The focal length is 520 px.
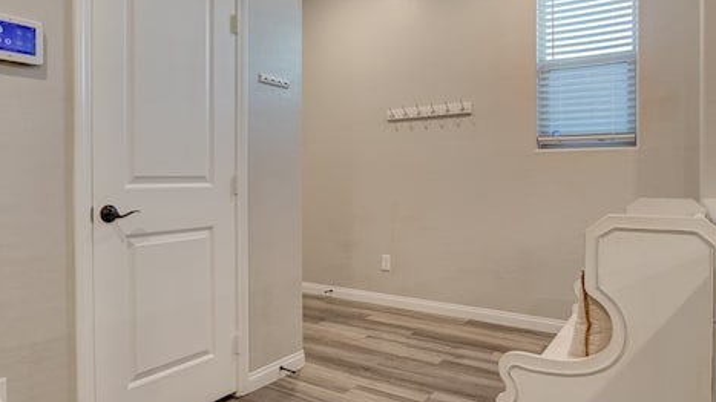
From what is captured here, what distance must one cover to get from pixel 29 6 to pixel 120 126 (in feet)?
1.63

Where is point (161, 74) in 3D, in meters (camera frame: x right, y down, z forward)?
(-0.82, -0.53, 2.10)

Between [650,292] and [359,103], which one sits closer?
[650,292]

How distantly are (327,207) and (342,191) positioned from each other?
0.75 feet

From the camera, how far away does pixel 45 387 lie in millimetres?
1726

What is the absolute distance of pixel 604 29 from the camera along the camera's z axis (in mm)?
3485

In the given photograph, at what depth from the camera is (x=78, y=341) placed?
5.95 feet

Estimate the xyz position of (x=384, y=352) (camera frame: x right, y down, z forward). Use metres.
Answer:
(0.15, 0.92, 3.25)

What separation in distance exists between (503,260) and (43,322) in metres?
3.00

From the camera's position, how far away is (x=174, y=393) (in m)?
2.20

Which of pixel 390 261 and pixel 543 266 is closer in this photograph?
pixel 543 266

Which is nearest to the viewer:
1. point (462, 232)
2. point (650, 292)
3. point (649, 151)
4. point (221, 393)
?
point (650, 292)

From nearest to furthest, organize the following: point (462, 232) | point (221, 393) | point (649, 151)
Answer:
point (221, 393), point (649, 151), point (462, 232)

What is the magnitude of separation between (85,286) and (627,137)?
10.5ft

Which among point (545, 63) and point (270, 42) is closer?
point (270, 42)

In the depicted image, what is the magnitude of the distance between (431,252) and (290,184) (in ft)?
5.59

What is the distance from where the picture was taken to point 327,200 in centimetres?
472

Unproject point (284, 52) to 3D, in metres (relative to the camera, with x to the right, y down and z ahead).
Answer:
(-0.40, -0.79, 2.75)

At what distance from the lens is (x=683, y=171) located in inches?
130

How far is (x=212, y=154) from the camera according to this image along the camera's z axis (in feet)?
7.65

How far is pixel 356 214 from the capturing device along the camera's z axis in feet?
14.9

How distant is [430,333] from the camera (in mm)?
3633

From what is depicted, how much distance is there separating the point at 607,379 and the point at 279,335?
1857 millimetres
